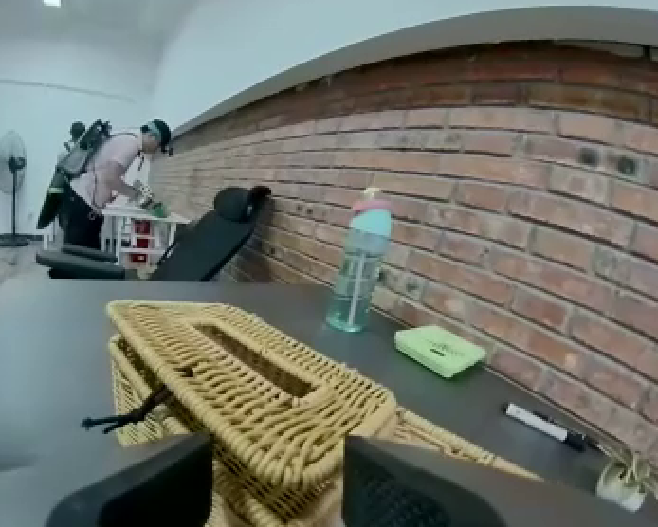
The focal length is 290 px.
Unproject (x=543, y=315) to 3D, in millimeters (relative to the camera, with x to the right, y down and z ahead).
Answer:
(412, 88, 490)

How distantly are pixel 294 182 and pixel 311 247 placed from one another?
0.277 meters

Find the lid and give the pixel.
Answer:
(237, 357)

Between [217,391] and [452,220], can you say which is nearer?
[217,391]

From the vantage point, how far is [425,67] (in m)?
0.700

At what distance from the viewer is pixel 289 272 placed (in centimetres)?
105.4

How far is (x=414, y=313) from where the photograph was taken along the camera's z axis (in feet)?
2.259

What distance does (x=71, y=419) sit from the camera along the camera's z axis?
0.535ft

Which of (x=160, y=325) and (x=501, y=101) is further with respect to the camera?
(x=501, y=101)

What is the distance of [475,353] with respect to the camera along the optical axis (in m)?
0.516

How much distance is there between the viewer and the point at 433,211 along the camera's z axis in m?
0.680

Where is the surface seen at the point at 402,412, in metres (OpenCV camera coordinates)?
(0.054, 0.102, 0.183)

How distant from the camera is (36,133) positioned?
253.1 cm

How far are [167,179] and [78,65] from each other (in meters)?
2.499

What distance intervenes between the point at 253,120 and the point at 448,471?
156.7cm

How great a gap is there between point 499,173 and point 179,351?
2.192ft

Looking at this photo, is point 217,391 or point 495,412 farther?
point 495,412

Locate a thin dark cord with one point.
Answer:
(127, 414)

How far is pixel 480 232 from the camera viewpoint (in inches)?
23.44
